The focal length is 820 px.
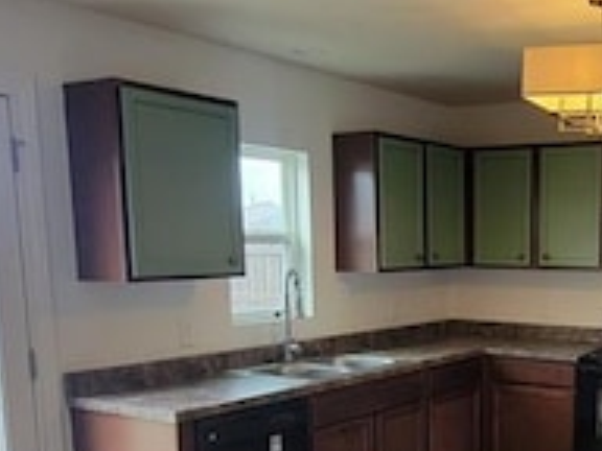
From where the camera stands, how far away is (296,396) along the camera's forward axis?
363cm

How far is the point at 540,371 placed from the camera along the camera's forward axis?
15.1ft

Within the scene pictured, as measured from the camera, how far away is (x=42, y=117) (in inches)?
141

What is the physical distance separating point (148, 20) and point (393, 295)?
2.16 m

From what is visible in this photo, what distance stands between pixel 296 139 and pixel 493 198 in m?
1.37

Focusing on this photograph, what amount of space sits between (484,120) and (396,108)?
69 cm

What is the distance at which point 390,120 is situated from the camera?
17.1ft

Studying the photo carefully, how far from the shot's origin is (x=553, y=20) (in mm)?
3333

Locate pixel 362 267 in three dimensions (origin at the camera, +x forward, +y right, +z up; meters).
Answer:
(4.67, 0.37, -0.24)

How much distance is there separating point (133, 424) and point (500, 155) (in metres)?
2.86

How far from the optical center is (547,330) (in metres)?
5.18

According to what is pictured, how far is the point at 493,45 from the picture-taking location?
3.85 m

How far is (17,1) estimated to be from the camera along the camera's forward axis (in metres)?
3.52

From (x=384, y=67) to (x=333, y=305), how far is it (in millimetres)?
1320

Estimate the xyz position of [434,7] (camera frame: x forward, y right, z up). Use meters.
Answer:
(3.29, 0.54, 0.83)

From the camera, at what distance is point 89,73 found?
3.72 m

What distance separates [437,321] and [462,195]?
877 millimetres

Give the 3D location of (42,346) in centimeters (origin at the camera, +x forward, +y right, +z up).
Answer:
(349, -94, -49)
